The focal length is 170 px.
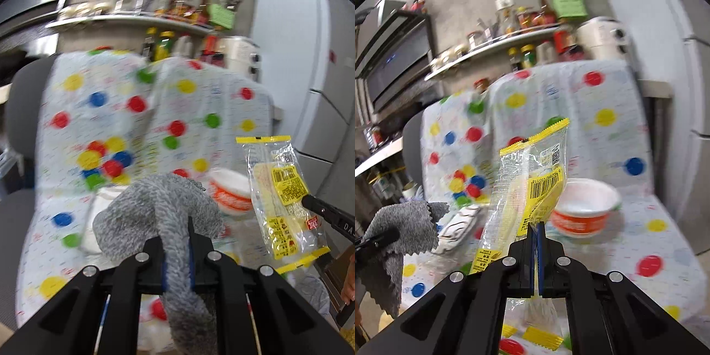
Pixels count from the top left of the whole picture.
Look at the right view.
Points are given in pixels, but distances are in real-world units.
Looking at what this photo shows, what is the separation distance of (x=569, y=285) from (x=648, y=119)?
41.2cm

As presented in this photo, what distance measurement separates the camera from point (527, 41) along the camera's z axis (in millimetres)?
618

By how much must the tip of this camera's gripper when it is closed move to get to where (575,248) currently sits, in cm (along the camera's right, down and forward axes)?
(7.6, 8.8, 15.9)

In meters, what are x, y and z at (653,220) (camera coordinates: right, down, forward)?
(0.255, 0.086, 0.278)

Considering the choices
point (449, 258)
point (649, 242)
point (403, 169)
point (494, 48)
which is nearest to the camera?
point (649, 242)

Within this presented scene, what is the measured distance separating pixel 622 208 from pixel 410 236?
40.8 cm

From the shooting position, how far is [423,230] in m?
0.170

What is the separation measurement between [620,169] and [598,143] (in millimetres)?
83

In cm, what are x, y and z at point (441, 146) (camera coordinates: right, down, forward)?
(-27.6, -9.7, 45.5)

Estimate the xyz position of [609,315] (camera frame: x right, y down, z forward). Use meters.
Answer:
(0.032, 0.056, 0.046)

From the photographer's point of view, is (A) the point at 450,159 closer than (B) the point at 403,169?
Yes

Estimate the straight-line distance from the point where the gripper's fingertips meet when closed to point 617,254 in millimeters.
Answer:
208

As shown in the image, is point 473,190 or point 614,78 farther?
point 473,190

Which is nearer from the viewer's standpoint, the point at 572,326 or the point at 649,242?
the point at 572,326

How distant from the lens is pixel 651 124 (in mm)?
428

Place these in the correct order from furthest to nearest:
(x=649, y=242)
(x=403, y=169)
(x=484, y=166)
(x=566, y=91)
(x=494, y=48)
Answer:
1. (x=403, y=169)
2. (x=494, y=48)
3. (x=484, y=166)
4. (x=566, y=91)
5. (x=649, y=242)

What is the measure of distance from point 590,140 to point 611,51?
1.463 feet

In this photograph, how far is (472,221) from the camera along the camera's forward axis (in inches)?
14.66

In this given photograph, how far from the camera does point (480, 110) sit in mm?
399

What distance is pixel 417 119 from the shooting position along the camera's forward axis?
19.08 inches

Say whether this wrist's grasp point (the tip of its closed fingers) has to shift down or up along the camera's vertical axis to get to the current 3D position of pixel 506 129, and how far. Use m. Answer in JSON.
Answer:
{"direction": "up", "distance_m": 0.163}

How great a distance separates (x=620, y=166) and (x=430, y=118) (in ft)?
1.912

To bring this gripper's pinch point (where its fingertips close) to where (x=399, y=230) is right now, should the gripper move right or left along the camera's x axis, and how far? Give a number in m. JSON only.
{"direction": "left", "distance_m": 0.173}

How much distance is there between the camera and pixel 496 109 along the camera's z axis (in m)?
0.396

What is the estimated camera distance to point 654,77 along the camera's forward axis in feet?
1.371

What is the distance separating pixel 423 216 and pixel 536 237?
160 mm

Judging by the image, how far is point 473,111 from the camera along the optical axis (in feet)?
1.305
